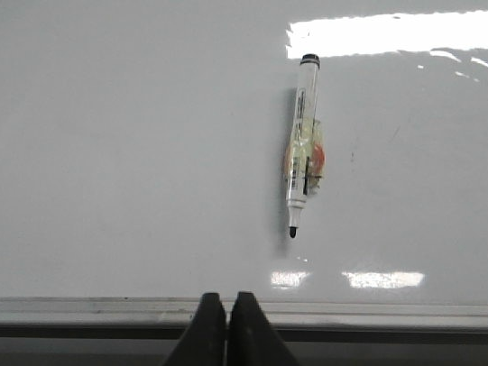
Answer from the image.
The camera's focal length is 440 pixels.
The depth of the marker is 0.323 meters.
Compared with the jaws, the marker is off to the right.
